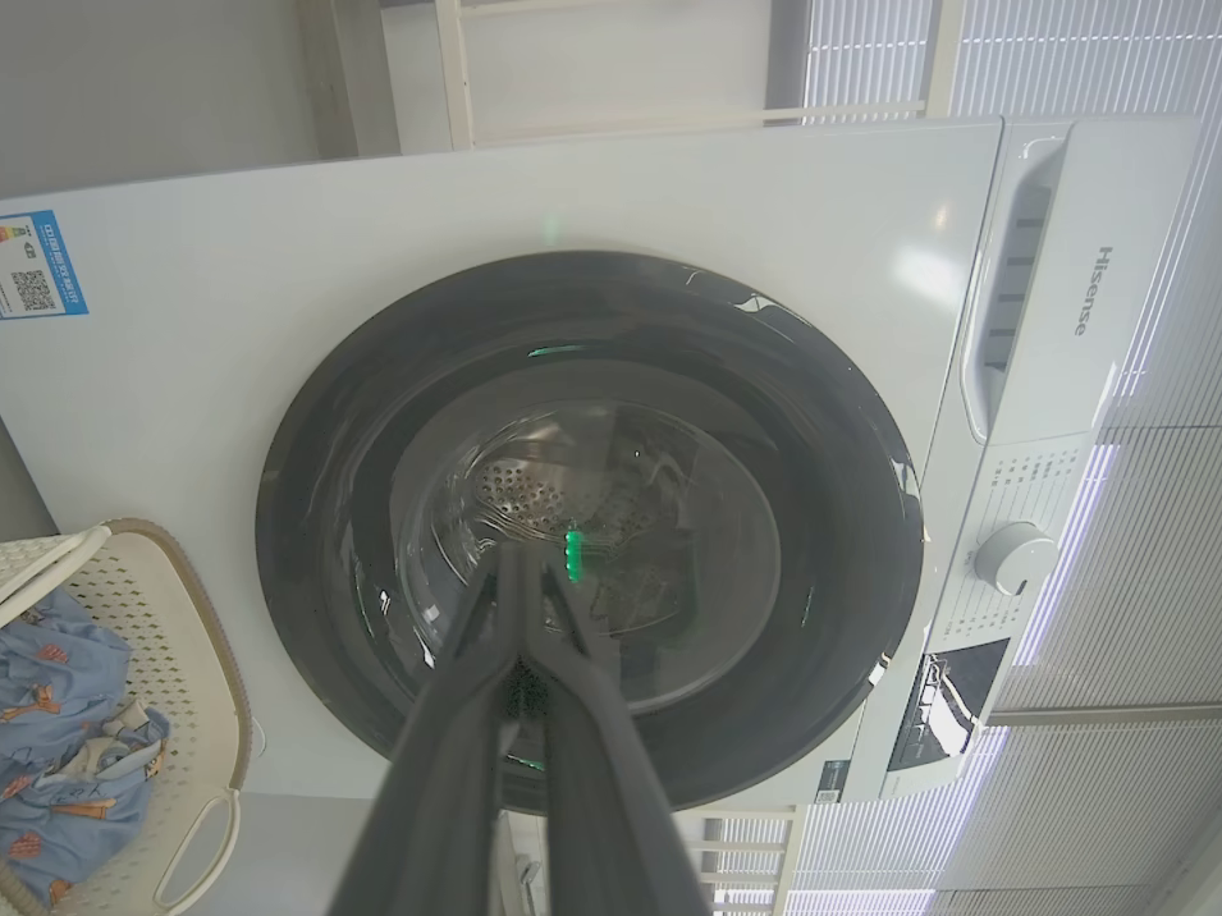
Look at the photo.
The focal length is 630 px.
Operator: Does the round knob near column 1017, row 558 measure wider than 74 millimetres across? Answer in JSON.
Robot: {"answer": false}
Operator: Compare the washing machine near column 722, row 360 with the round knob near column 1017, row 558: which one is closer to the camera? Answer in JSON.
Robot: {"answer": "washing machine"}
